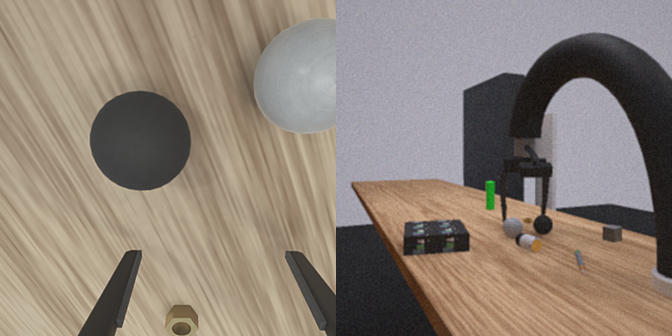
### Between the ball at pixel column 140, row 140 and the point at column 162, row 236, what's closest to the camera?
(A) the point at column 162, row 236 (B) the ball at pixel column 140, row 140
B

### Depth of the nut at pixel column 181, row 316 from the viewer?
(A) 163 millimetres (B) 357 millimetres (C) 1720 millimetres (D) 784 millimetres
A

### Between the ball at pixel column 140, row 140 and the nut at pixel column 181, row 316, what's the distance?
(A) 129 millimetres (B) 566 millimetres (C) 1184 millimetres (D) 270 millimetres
A

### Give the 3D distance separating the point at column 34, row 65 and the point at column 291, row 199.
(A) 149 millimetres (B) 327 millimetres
A

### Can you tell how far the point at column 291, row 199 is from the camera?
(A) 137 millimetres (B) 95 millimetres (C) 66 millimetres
A

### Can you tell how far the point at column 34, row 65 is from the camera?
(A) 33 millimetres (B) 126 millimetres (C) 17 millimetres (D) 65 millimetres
B

